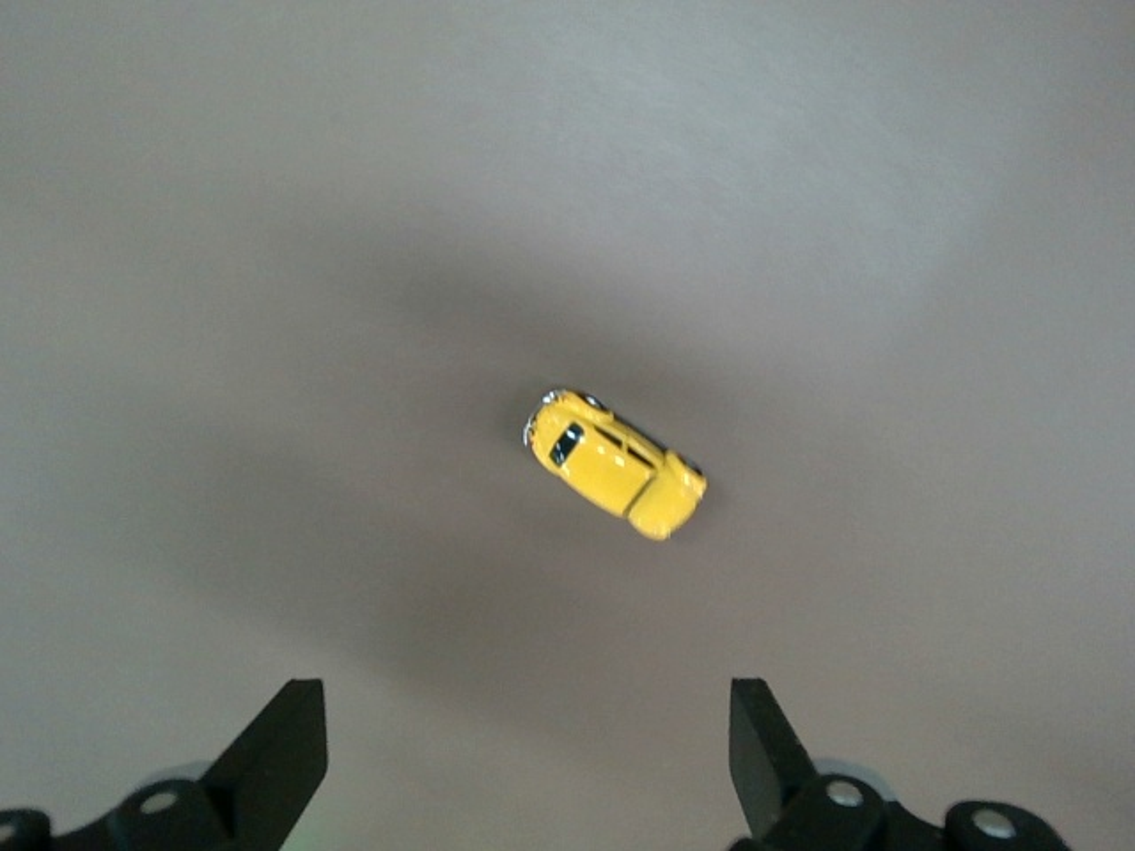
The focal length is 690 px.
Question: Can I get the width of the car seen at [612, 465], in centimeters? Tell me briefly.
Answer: Side to side, the width of the car seen at [612, 465] is about 4.8 centimeters.

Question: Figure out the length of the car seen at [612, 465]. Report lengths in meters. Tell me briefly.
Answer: The object referred to as the car seen at [612, 465] is roughly 0.105 meters long.

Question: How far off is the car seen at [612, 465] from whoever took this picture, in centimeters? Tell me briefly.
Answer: In camera coordinates, the car seen at [612, 465] has a depth of 37.2 centimeters.

